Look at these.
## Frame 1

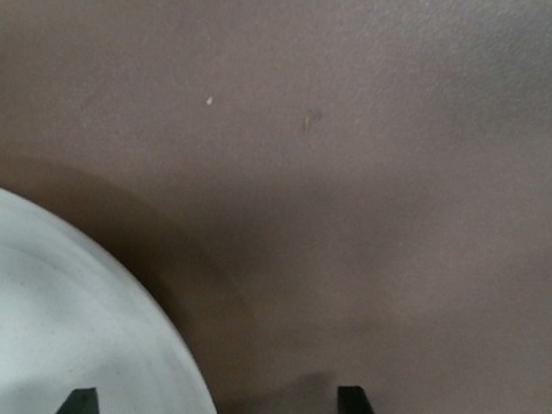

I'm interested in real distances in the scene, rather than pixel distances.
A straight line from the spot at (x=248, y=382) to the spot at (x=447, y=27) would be 0.124m long.
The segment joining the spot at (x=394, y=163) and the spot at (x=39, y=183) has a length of 0.111m.
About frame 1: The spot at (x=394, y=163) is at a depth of 0.152m.
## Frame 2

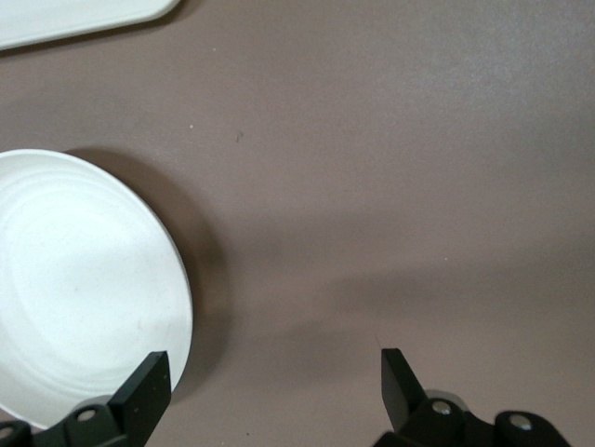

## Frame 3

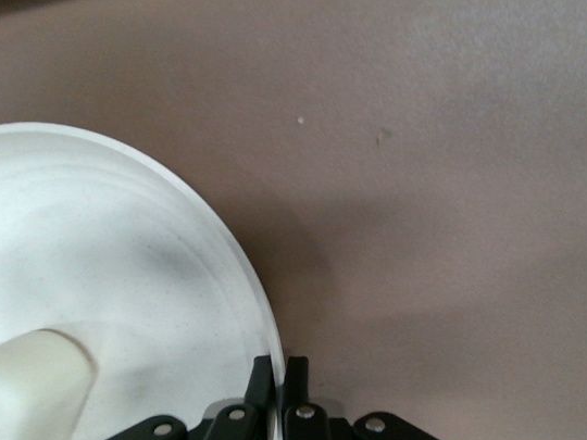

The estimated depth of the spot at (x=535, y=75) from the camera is 0.137m.
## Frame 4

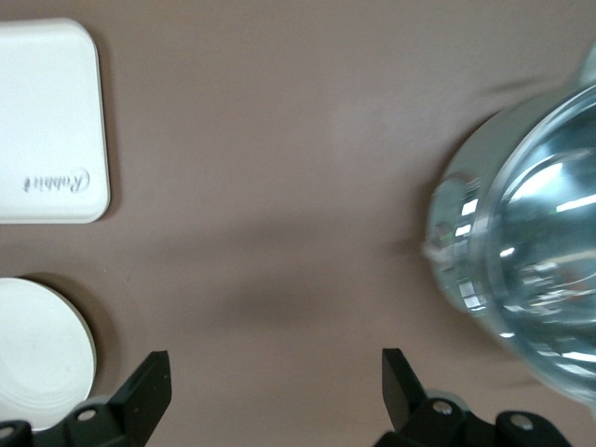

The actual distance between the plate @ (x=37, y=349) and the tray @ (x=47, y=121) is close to 0.288m.
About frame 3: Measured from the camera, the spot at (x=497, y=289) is 0.153m away.
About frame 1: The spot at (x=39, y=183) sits 0.163m from the camera.
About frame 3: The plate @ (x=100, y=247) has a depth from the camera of 0.174m.
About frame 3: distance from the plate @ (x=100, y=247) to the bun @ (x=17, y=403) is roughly 0.062m
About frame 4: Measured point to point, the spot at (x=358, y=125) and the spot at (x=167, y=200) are 0.230m apart.
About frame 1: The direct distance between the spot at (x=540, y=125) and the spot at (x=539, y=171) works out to 0.013m.
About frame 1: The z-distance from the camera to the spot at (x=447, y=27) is 0.144m.
